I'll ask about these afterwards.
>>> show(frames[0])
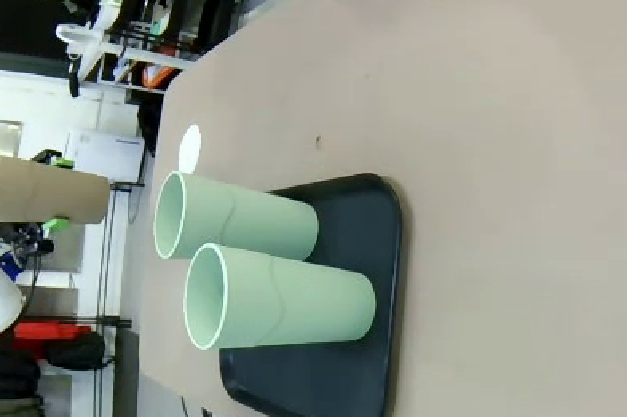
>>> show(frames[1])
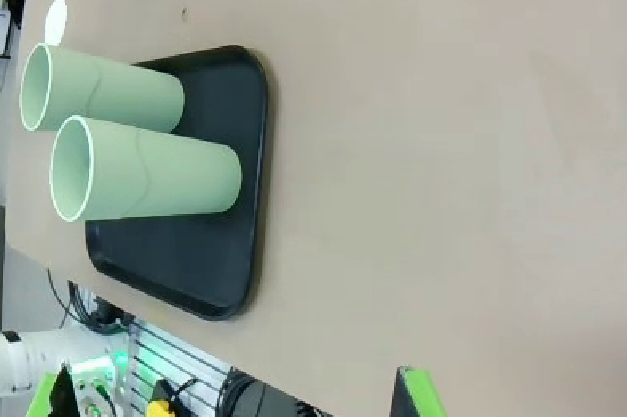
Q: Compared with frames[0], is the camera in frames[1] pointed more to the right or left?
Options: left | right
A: right
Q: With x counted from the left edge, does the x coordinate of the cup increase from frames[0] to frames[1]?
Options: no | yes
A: no
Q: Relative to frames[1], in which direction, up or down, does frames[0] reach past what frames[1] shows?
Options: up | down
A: up
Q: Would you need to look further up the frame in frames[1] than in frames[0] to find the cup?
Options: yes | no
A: yes
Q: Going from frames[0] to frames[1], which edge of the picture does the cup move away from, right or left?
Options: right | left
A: right
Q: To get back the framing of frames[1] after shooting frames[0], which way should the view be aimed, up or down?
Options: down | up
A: down
